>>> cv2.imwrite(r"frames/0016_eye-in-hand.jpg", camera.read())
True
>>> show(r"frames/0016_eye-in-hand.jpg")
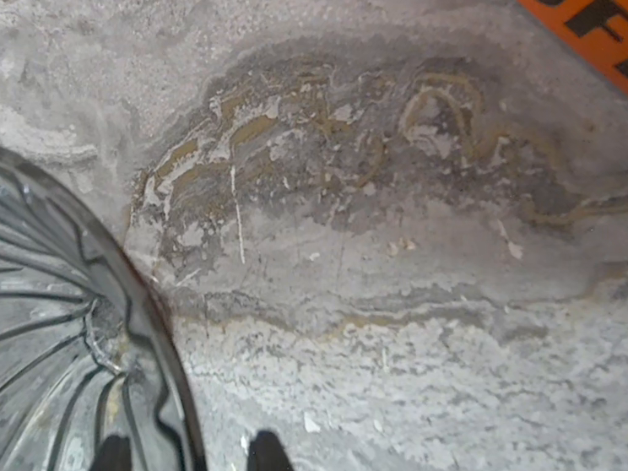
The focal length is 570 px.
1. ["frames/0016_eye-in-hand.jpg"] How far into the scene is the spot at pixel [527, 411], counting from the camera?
0.163 m
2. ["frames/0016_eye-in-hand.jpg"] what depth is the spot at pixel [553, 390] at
0.161 m
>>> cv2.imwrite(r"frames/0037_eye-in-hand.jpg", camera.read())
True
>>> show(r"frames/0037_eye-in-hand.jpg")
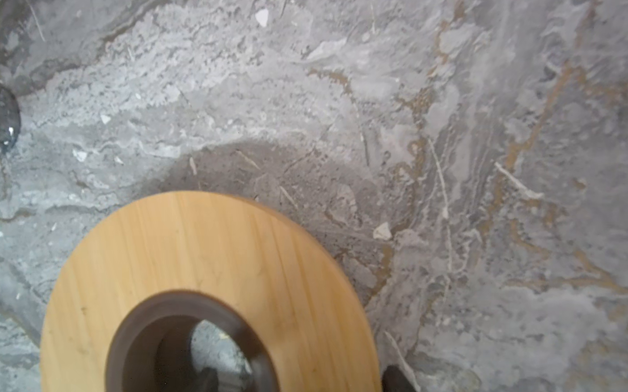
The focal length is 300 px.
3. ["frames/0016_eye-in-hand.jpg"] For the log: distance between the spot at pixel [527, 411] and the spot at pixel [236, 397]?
0.075 m
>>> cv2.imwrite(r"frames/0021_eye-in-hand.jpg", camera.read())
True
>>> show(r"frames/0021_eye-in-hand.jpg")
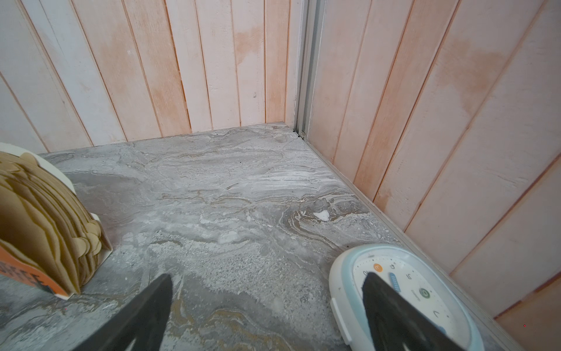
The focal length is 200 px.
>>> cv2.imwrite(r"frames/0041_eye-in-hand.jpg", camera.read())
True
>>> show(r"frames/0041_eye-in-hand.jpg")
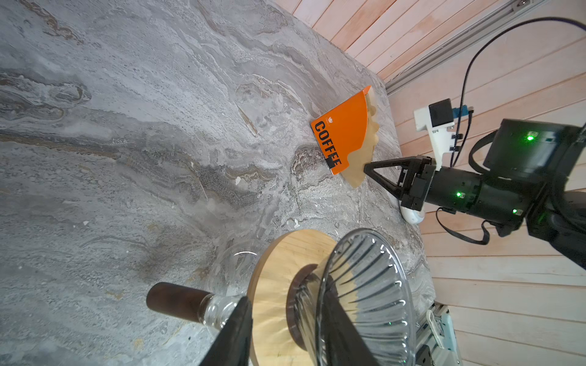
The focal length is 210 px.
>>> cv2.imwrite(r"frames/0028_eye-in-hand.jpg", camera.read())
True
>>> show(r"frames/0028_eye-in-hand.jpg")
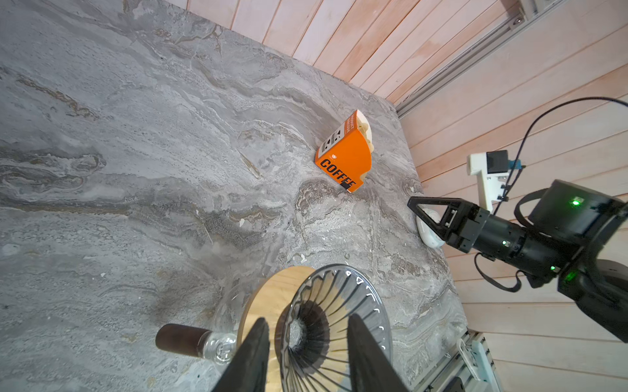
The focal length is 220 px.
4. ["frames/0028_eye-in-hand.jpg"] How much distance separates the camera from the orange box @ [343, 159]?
0.434 m
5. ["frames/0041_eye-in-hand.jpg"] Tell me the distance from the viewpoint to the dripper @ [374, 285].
0.172 m
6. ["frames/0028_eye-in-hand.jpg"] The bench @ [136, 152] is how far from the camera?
0.282 m
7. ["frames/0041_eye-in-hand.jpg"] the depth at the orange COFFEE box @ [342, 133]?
0.389 m
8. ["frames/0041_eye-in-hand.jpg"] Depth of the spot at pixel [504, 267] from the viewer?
0.556 m
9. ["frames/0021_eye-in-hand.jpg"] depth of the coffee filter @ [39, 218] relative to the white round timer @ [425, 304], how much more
0.024 m
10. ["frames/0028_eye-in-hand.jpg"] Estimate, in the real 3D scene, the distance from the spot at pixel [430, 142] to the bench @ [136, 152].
0.812 m
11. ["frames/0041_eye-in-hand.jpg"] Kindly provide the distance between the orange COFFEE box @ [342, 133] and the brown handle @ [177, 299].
0.346 m
